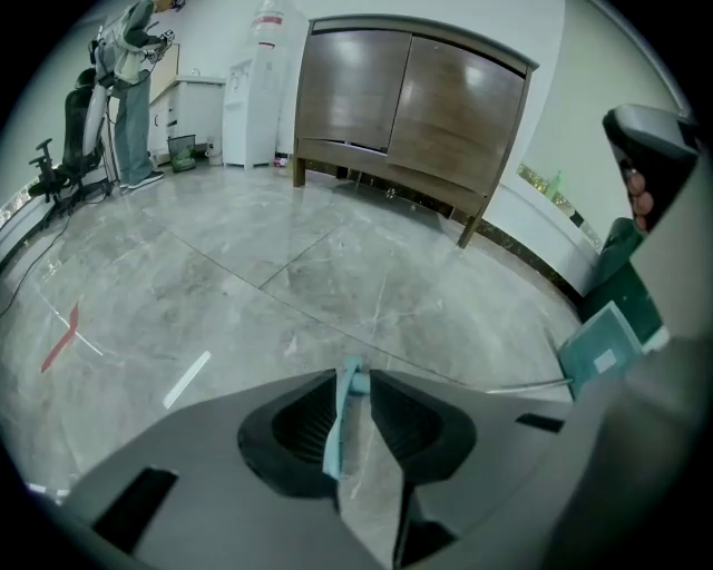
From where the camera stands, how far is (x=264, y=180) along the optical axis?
69.6 cm

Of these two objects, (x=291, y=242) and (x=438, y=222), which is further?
(x=438, y=222)

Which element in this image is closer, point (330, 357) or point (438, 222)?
point (330, 357)

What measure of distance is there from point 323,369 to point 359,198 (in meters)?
0.751

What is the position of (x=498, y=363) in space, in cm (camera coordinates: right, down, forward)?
(27.4, 14.5, 24.7)

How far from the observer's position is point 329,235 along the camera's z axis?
419mm

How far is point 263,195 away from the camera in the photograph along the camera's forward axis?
0.548 meters

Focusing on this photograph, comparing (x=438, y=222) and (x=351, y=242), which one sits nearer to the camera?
(x=351, y=242)

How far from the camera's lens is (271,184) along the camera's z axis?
0.666 meters

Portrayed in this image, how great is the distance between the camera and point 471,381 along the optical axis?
0.213 m

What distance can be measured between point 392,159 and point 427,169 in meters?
0.119

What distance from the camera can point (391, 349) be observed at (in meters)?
0.230

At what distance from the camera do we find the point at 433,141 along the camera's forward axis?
401mm

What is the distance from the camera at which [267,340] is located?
197 millimetres

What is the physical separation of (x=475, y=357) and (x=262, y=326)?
346 mm

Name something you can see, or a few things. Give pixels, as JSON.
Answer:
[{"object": "pan", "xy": [604, 352]}]

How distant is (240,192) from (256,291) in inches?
22.95

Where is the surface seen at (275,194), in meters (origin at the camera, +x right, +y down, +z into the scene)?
(-0.309, -0.367, 0.572)
